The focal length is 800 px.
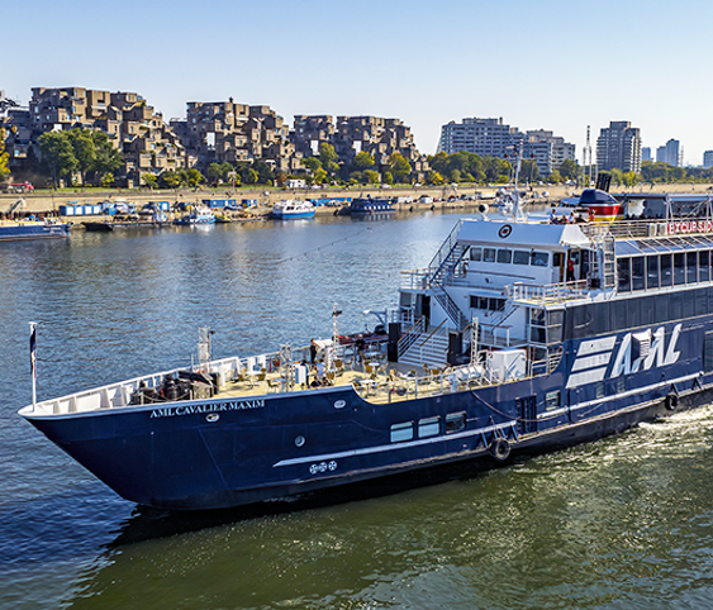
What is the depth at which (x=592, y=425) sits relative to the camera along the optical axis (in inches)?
1201

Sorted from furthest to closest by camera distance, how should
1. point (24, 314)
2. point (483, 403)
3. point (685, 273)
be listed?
point (24, 314)
point (685, 273)
point (483, 403)

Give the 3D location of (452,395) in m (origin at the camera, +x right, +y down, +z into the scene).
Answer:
(3.16, 2.97, 26.30)

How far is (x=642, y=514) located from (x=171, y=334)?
3287 centimetres

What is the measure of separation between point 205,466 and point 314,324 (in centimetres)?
3014

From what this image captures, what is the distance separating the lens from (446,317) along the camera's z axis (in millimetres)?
31969

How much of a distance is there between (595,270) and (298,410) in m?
13.5

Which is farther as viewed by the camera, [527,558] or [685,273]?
[685,273]

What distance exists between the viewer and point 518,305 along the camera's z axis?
29466 millimetres

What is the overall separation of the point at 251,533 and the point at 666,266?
785 inches

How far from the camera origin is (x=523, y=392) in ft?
92.0

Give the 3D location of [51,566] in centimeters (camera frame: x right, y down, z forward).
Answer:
(-849, 728, 2255)

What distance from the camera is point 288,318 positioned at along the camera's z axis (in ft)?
184

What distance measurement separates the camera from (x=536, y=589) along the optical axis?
21476 mm

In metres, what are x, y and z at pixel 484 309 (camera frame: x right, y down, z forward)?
(5.06, 0.18, 31.67)

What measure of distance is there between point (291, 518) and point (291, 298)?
40.7m

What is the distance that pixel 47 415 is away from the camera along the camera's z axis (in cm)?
2187

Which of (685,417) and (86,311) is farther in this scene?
(86,311)

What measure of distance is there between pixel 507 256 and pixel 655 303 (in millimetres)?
6297

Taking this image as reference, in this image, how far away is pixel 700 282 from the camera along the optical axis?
113ft

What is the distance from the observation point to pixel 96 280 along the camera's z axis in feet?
242

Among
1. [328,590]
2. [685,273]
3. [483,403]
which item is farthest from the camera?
[685,273]
